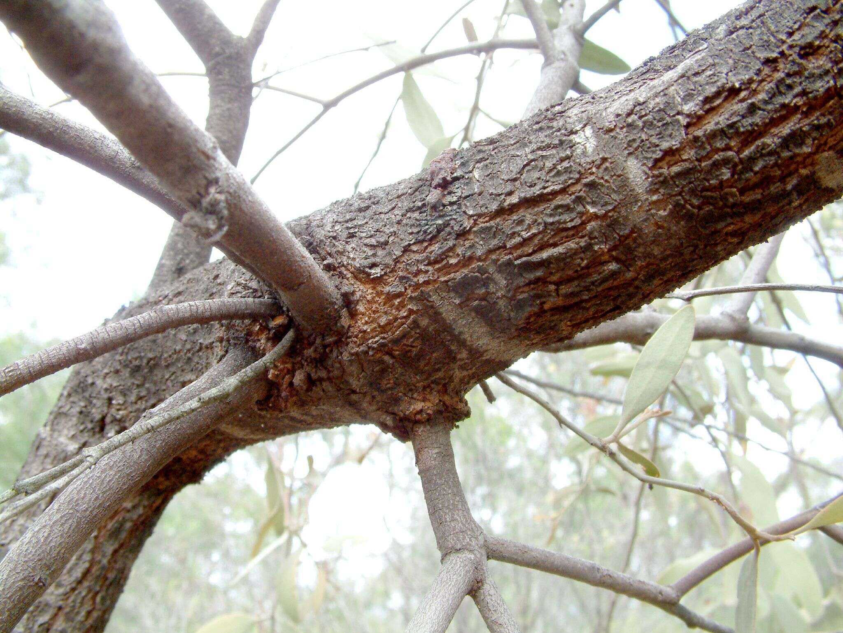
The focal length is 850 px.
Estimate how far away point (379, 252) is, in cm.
30.4
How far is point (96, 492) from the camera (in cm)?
27.9
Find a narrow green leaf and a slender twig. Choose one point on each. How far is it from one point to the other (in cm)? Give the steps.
Narrow green leaf: pixel (657, 363), depth ≈ 35.5 cm
Slender twig: pixel (637, 469), depth ≈ 35.6 cm
Difference in the image plane ≈ 4.6 cm
Depth difference = 35.6 − 35.5 = 0.1 cm
Straight-line distance = √(difference in the image plane² + depth difference²) = √(4.6² + 0.1²) = 4.6 cm
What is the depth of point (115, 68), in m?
0.203
